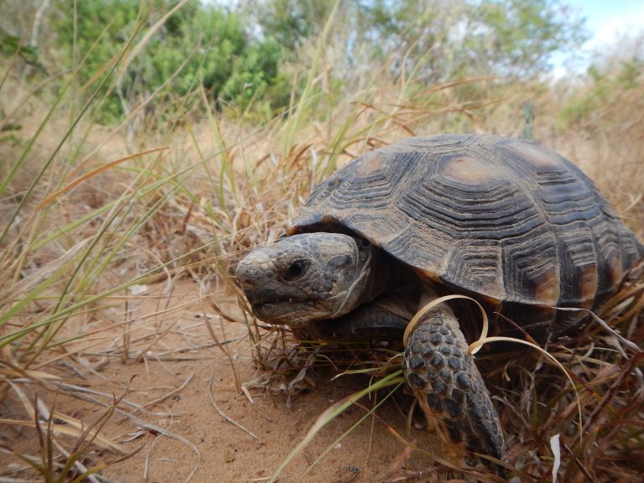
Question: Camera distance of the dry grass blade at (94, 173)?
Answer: Looks like 24.7 cm.

